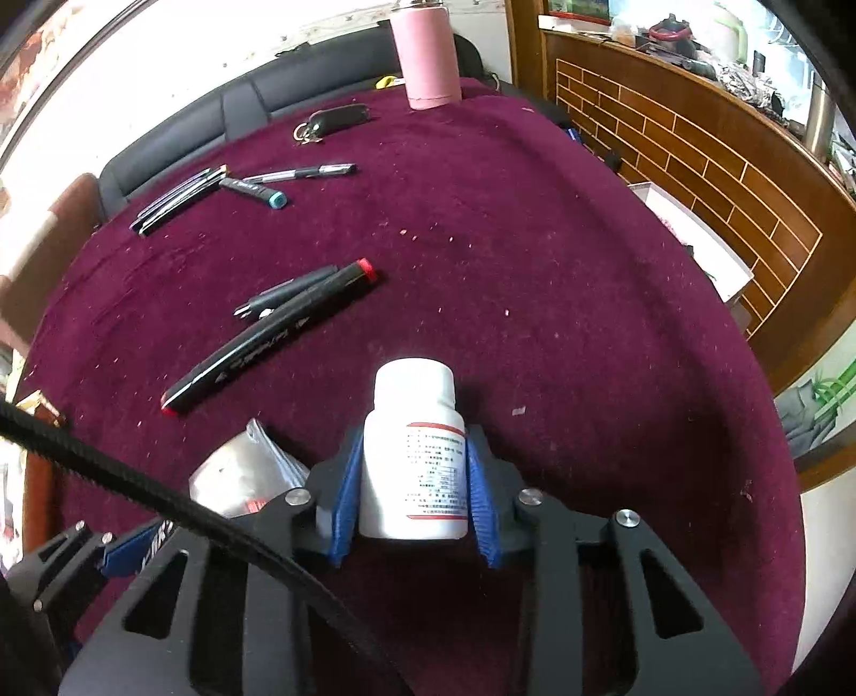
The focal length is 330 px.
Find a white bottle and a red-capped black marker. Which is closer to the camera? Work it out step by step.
White bottle: pixel (414, 464), depth ≈ 9.1 cm
Red-capped black marker: pixel (221, 365), depth ≈ 15.5 cm
Compare the depths: 9.1 < 15.5
Closer: white bottle
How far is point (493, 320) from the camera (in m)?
0.15
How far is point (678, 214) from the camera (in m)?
0.44
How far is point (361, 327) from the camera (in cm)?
16.5
